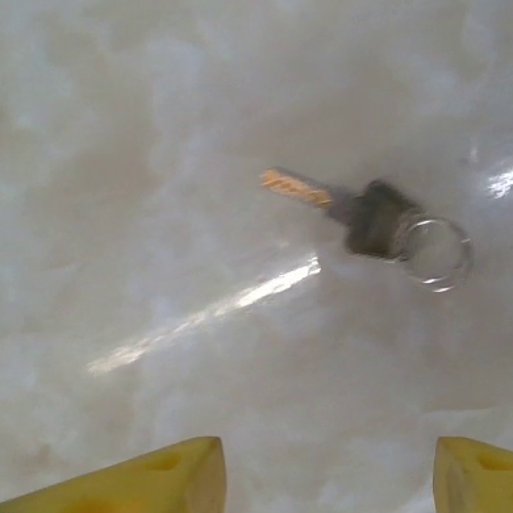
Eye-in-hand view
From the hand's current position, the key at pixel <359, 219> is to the right.
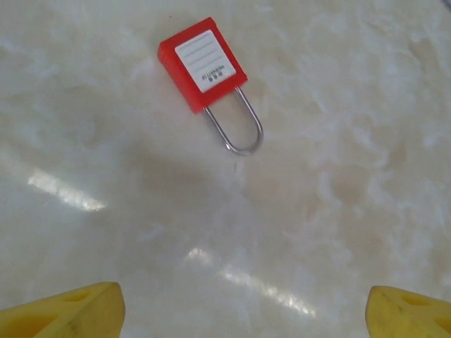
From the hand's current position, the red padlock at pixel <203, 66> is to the left.
